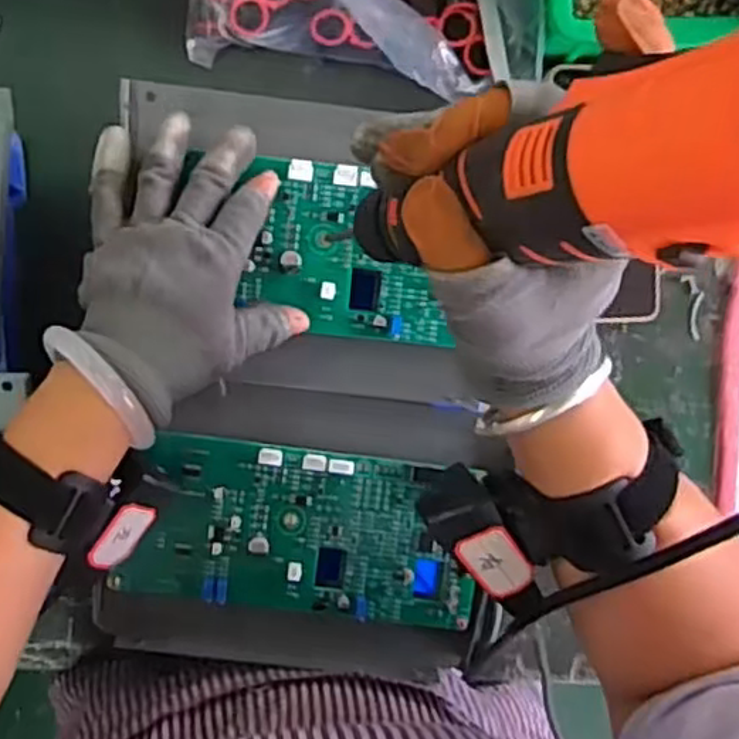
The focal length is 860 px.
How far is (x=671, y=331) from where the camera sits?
0.58m

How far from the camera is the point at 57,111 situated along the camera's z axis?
0.53 metres

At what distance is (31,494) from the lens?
0.35 meters

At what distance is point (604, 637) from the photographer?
37.5 centimetres

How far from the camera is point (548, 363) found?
30.3 centimetres

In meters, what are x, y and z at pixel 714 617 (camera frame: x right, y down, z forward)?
(0.135, 0.098, 0.346)

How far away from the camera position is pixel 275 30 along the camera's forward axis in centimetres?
53.1

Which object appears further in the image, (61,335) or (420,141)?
(61,335)

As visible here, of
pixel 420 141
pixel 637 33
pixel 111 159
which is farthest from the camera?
pixel 111 159

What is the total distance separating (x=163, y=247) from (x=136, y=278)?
2.0 centimetres

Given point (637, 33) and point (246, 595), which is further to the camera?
point (246, 595)

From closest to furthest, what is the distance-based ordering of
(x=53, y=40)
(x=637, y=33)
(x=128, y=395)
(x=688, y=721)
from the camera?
(x=637, y=33) → (x=688, y=721) → (x=128, y=395) → (x=53, y=40)

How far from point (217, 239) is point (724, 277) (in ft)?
1.16

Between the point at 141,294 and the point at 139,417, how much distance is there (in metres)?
0.06

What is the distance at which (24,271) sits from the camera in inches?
20.62

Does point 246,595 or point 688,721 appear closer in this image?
point 688,721

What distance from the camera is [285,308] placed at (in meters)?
0.43

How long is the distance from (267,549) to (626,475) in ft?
0.64

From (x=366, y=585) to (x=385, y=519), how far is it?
0.04 metres

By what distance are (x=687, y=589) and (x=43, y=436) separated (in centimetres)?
27.6

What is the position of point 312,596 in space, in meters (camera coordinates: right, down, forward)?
(-0.031, 0.123, 0.456)

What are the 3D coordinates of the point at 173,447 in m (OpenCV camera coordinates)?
(-0.105, 0.042, 0.450)

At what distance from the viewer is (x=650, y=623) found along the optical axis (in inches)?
14.06
